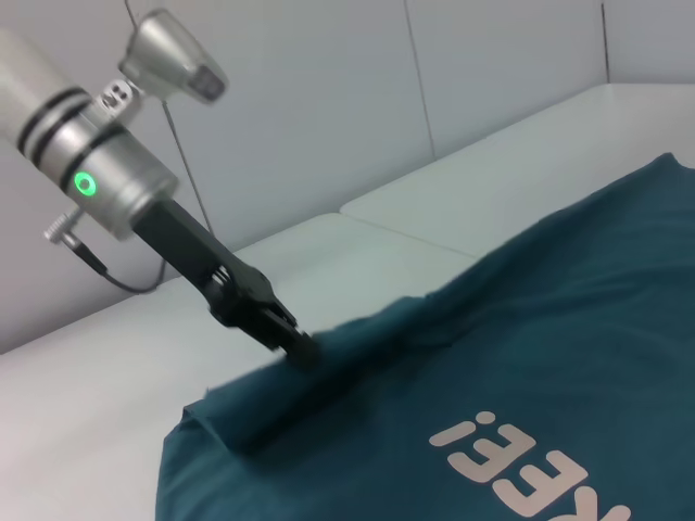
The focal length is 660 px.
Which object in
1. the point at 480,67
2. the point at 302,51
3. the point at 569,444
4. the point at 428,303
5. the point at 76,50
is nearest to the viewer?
the point at 569,444

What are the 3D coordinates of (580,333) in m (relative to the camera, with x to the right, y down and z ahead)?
(0.181, 0.057, 0.530)

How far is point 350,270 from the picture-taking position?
0.763 m

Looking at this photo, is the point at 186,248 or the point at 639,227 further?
the point at 639,227

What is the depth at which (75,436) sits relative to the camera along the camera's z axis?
1.938 feet

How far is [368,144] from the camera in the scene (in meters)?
1.003

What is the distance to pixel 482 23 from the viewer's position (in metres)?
1.043

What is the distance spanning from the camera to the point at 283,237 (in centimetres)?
91.9

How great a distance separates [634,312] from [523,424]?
158 mm

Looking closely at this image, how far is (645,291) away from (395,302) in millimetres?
213

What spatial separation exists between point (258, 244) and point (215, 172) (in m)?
0.115

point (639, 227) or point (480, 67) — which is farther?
point (480, 67)

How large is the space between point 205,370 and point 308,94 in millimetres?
457

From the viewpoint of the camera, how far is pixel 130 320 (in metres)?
0.795

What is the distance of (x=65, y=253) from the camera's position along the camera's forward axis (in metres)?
0.830

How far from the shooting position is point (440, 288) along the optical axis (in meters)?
0.633

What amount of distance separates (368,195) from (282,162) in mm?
139

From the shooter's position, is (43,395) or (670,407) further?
(43,395)

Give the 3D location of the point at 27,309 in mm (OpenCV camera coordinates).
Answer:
(-406, 58, 827)

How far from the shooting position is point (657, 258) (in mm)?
605

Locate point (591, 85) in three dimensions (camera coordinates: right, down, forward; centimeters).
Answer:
(42.7, -32.1, 119.4)

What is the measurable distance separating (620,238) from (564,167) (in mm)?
248

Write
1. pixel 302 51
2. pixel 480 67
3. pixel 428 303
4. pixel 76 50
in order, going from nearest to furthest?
pixel 428 303 < pixel 76 50 < pixel 302 51 < pixel 480 67
